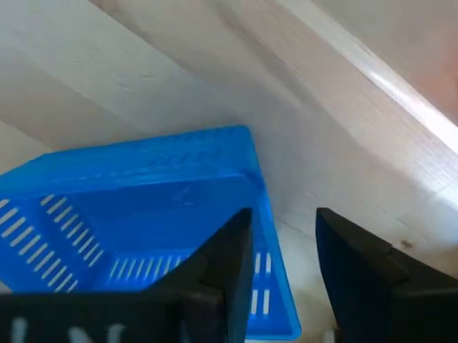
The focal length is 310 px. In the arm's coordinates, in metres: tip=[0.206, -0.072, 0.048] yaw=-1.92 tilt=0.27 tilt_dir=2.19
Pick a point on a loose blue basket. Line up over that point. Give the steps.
Loose blue basket: at (123, 210)
Where the gripper would land: (294, 147)
Gap right in the picture ≈ -0.103 m
Gap up in the picture ≈ -0.053 m
Picture right, in the arm's axes = (cos(yaw), sin(yaw)) = (cos(-1.92), sin(-1.92)) = (-0.342, -0.940)
Picture up, in the arm's axes = (-sin(yaw), cos(yaw)) = (0.940, -0.342)
Move = gap right × picture right + gap up × picture up = -0.103 × (-0.342, -0.940) + (-0.053) × (0.940, -0.342) = (-0.015, 0.115) m
New position = tip + move = (0.206, -0.072) + (-0.015, 0.115) = (0.191, 0.043) m
Distance to move = √((-0.015)² + 0.115²) = 0.116 m
Lined up before moving (within 0.02 m)? 0.116 ≥ 0.02, so no
